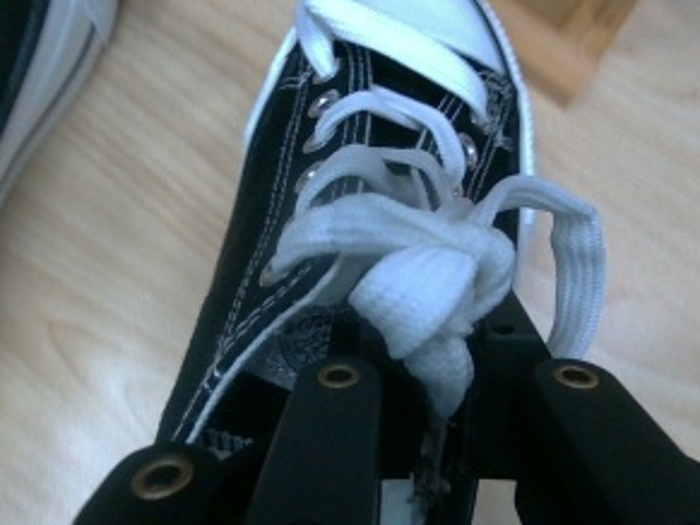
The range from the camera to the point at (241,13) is 205 millimetres.
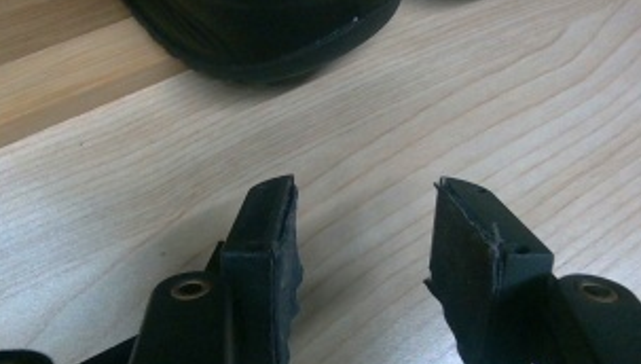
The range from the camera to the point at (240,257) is 71 millimetres.
